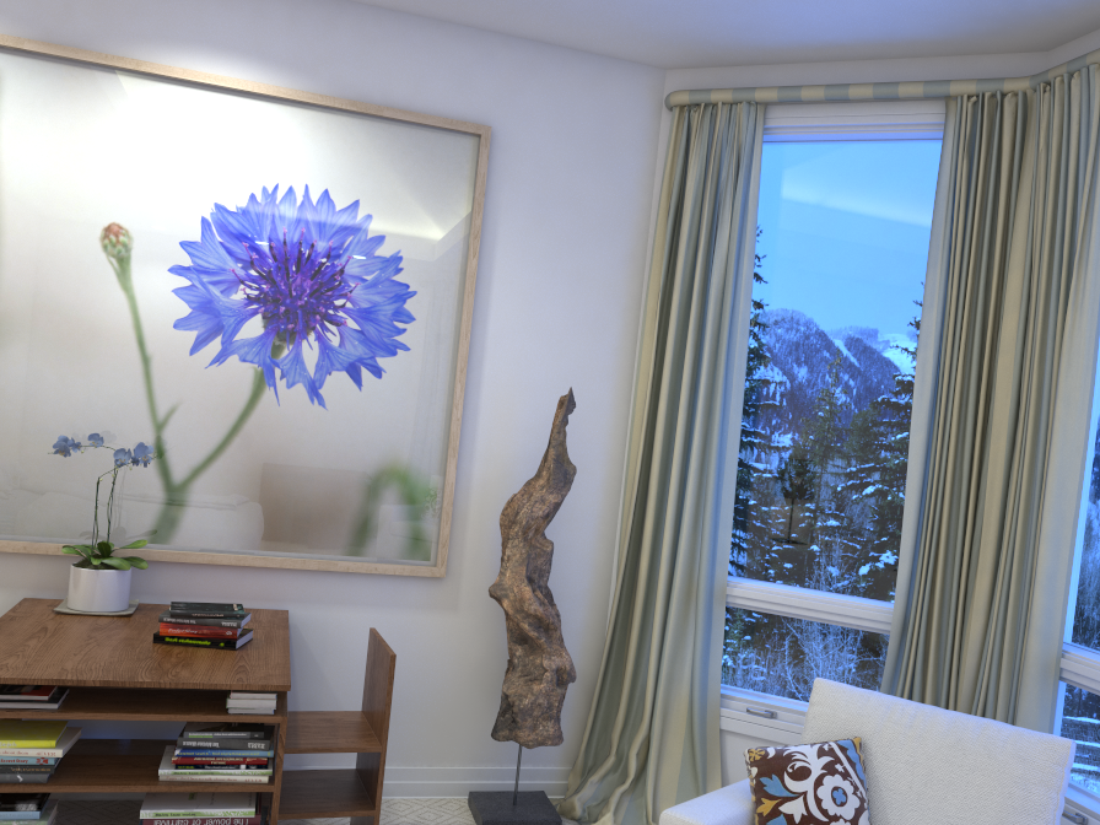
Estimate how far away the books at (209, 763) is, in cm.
261.4
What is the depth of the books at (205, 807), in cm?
260.3
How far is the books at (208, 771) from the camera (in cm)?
261.1
